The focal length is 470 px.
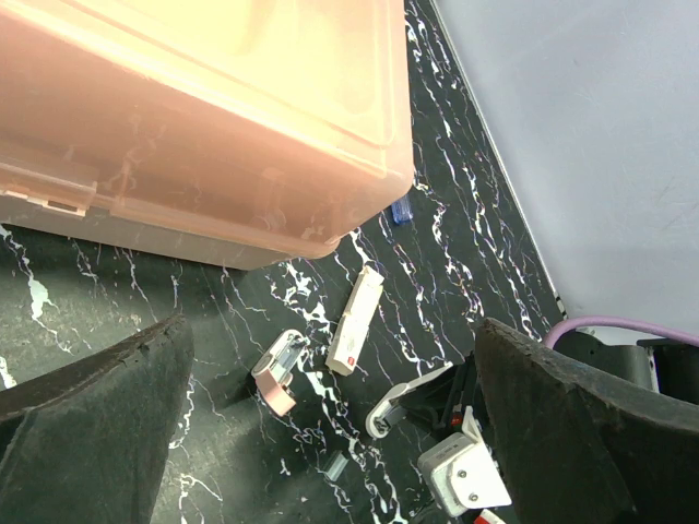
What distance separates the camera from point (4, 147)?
0.732 feet

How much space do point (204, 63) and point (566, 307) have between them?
834 mm

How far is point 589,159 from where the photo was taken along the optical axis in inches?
31.33

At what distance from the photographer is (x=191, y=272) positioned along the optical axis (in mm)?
410

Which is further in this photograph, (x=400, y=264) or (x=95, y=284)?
(x=400, y=264)

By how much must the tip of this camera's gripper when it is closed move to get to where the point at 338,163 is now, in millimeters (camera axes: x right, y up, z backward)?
(-1, 74, -117)

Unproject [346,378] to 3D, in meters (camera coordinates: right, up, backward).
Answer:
(-0.003, -0.121, -0.489)

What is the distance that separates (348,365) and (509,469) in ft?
1.163

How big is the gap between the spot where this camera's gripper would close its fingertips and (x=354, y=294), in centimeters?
36.3

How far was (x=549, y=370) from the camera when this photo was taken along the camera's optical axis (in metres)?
0.098

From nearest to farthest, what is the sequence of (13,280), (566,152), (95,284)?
(13,280) → (95,284) → (566,152)

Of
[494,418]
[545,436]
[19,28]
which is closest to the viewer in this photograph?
[545,436]

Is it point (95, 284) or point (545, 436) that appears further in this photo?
point (95, 284)

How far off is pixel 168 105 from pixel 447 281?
48.8cm

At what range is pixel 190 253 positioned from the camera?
0.376 m

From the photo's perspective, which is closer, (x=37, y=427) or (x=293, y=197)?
(x=37, y=427)

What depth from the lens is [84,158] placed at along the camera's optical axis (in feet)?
0.777

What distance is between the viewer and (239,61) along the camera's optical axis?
22.6 centimetres

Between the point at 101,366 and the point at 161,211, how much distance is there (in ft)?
0.666

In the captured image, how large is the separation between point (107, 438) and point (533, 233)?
85.5cm

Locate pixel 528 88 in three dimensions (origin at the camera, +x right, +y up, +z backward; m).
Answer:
(0.310, 0.300, -0.825)

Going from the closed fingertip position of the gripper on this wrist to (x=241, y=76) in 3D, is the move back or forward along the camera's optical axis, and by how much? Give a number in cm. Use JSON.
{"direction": "forward", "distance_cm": 7.5}

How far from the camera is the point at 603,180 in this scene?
792 millimetres

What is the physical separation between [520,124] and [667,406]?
85.6 cm

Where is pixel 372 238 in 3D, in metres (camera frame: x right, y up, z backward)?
(0.028, 0.028, -0.570)

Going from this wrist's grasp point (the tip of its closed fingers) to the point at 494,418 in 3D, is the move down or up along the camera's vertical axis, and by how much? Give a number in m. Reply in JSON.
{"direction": "down", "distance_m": 0.025}

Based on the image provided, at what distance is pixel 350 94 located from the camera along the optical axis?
271 millimetres
